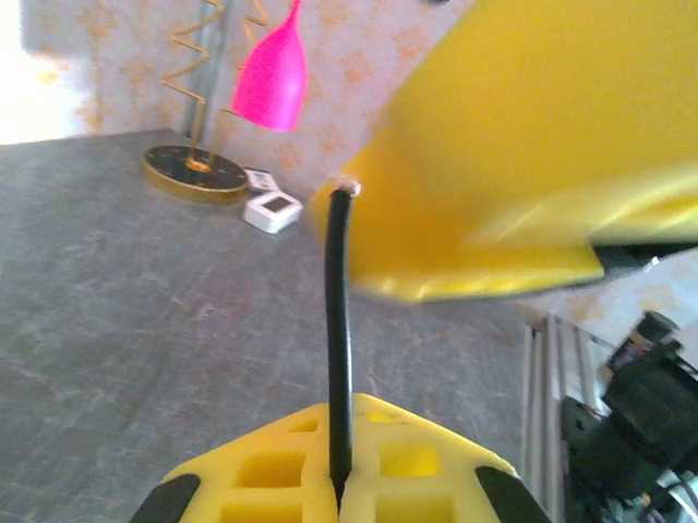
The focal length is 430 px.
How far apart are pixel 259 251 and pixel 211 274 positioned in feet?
0.286

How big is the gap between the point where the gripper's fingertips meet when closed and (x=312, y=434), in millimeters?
22

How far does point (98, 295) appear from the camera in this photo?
0.387m

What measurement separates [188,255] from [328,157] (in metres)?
0.361

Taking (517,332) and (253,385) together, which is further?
(517,332)

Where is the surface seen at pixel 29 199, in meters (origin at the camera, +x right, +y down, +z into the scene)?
(-0.345, -0.069, 0.467)

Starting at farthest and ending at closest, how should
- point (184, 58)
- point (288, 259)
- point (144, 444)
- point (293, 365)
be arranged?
point (184, 58) > point (288, 259) > point (293, 365) > point (144, 444)

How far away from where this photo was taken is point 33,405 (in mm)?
285

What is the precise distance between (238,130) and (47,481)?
2.226 feet

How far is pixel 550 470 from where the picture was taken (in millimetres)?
400

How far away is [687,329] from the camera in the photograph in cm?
33.9

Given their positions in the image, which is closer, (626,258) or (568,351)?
(626,258)

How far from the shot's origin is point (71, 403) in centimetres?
29.6

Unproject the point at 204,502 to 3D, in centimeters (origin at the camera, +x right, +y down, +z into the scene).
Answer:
(-1.8, 3.2, 5.6)

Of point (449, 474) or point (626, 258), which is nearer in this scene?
point (449, 474)

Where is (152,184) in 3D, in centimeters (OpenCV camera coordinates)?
(-26.5, -10.8, 59.1)

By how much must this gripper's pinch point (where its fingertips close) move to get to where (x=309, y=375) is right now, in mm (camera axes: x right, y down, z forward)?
(-33, 70, 304)

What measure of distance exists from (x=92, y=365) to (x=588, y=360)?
611mm

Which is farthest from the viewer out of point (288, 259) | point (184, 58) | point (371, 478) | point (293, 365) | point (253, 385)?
point (184, 58)

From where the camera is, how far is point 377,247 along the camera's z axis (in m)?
0.072

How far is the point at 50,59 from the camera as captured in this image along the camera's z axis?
553 millimetres

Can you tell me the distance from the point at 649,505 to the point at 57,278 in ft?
1.903

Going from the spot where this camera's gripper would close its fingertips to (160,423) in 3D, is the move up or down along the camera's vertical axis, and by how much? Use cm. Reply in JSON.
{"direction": "down", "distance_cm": 8.1}

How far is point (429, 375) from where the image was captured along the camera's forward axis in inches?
18.08

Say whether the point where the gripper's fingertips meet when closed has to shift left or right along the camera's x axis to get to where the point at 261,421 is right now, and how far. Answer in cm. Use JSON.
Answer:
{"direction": "left", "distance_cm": 6.7}

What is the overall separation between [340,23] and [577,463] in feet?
2.204

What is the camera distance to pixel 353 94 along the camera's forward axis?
70.5 cm
